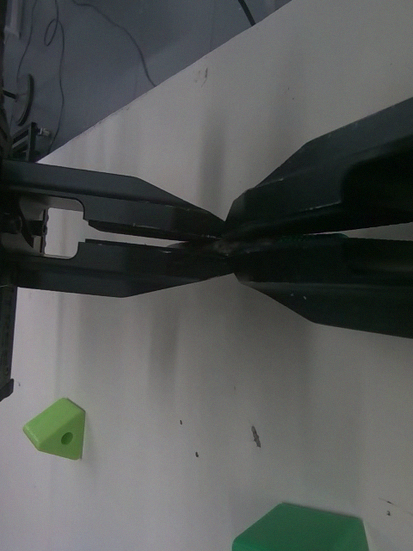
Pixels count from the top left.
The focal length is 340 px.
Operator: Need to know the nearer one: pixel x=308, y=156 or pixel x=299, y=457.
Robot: pixel x=308, y=156
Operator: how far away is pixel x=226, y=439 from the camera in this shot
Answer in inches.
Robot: roughly 5.4 inches
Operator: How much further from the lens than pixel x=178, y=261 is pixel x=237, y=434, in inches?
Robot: roughly 1.4 inches
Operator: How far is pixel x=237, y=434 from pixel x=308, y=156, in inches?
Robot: roughly 4.3 inches
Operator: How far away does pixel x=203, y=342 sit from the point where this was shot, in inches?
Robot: roughly 5.8 inches
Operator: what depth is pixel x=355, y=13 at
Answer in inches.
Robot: roughly 4.3 inches
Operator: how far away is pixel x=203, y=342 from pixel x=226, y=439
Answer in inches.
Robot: roughly 1.6 inches
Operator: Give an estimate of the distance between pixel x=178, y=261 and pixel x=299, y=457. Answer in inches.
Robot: roughly 3.1 inches
